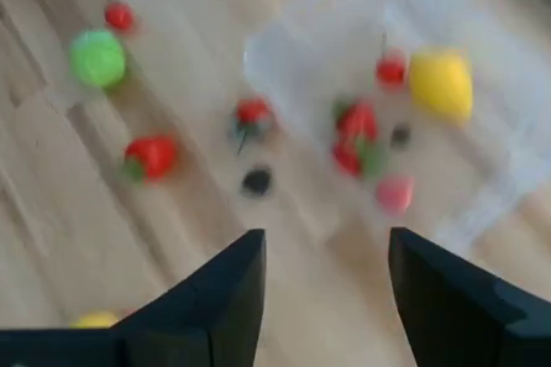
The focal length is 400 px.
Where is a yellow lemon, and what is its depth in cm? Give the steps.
Position in the image: (439, 72)
Endpoints: (409, 87), (472, 87)
Size in the image = 472 - 409 = 63 px
Real size ≈ 4.6 cm
Distance = focal length × real size / size in the image = 400 × 4.6 / 63 = 29.2 cm
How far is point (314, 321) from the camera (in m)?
0.320
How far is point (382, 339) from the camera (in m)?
0.310
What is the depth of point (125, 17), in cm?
38.4
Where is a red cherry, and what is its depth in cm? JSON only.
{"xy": [120, 16], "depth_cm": 38.1}
